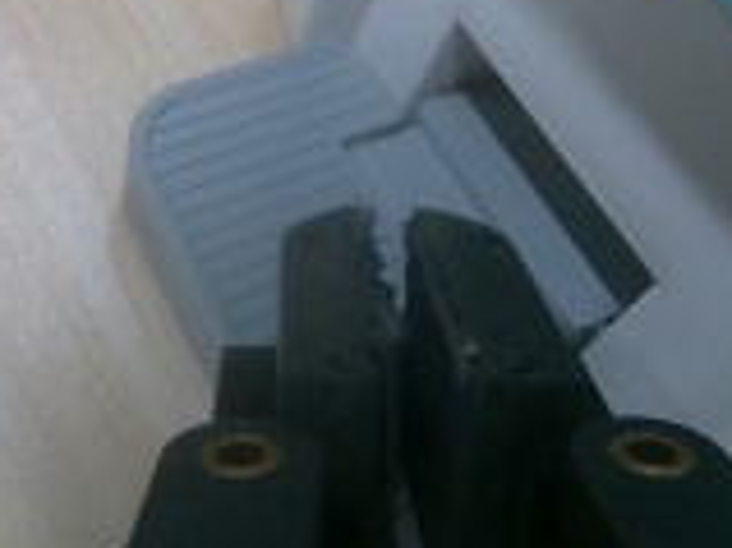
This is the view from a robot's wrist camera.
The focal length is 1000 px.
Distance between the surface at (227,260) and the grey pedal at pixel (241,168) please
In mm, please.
Around 13 millimetres.
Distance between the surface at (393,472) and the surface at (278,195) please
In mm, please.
Around 50 millimetres.
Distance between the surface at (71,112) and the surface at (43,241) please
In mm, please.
Around 22 millimetres.
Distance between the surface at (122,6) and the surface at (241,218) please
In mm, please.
Around 53 millimetres.
